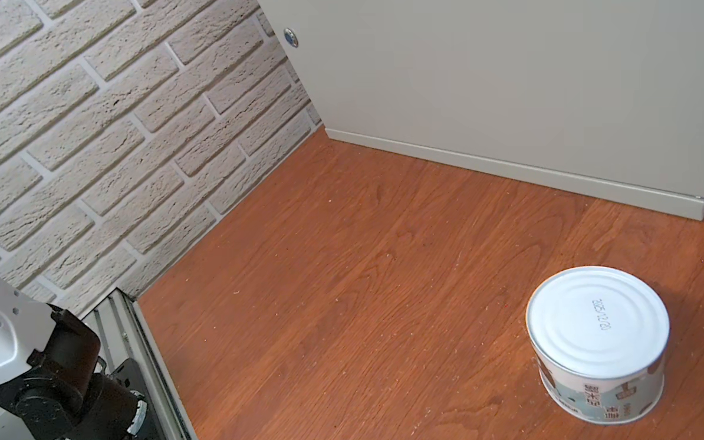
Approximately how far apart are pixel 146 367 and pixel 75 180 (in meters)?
0.31

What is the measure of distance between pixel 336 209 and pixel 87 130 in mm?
405

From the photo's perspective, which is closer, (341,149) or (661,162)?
(661,162)

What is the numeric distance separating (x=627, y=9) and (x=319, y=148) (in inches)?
20.05

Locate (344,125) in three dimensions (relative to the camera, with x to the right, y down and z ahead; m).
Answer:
(-0.014, -0.141, 0.652)

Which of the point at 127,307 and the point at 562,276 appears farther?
the point at 127,307

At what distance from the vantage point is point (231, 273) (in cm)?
57.2

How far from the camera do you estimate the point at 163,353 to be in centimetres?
51.7

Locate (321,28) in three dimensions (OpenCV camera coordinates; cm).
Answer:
(-3.9, -22.5, 51.9)

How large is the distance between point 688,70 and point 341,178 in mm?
423

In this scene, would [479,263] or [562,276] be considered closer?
[562,276]

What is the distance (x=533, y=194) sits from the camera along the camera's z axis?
1.363 feet

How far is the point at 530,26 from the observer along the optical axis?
1.036ft

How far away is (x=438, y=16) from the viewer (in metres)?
0.37

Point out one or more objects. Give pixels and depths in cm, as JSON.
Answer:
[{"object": "floor", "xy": [361, 298], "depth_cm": 42.6}, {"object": "white can", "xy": [598, 329], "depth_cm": 23.7}]

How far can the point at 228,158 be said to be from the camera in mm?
767

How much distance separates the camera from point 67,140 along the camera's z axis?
60.8 centimetres

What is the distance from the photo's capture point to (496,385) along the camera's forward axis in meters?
0.30
